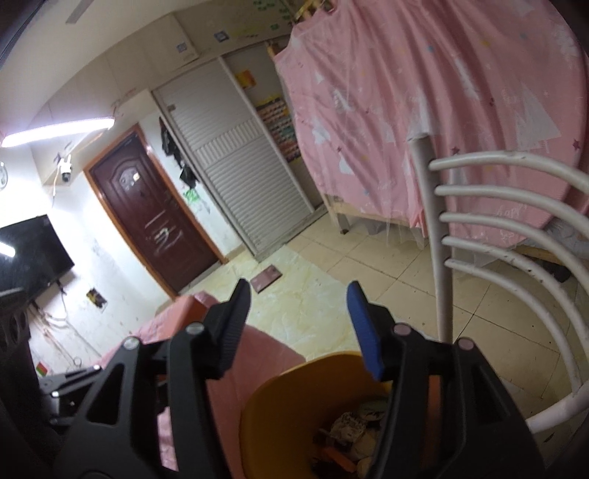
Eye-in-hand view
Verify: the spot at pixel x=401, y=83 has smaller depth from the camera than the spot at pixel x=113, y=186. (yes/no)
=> Yes
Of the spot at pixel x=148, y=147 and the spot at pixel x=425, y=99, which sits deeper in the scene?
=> The spot at pixel x=148, y=147
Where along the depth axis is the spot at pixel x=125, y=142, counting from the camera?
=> Around 1.97m
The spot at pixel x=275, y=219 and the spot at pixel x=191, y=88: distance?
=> Around 1.56m
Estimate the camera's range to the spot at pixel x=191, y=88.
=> Around 1.62m
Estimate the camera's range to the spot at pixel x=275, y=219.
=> Around 2.22m
